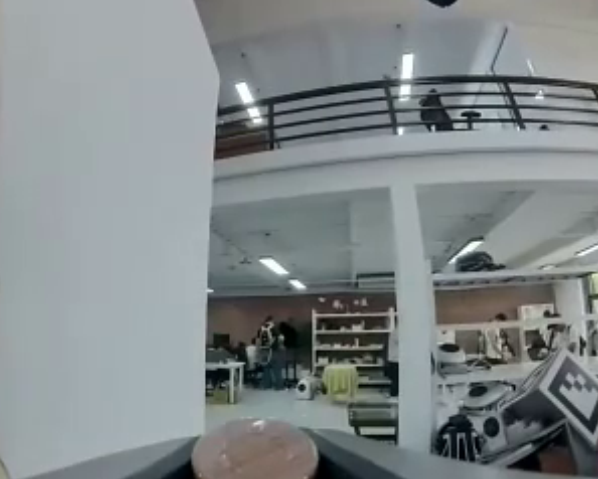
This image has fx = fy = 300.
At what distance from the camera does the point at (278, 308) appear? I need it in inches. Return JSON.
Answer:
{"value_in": 240.6}
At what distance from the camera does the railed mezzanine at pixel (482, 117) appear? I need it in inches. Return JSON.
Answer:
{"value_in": 115.5}
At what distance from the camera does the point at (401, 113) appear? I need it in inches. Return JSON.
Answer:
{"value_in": 122.2}
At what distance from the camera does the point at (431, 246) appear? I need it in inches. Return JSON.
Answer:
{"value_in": 169.5}
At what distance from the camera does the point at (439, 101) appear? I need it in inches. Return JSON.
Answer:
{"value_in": 121.9}
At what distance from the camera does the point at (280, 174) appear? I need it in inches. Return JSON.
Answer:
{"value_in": 110.1}
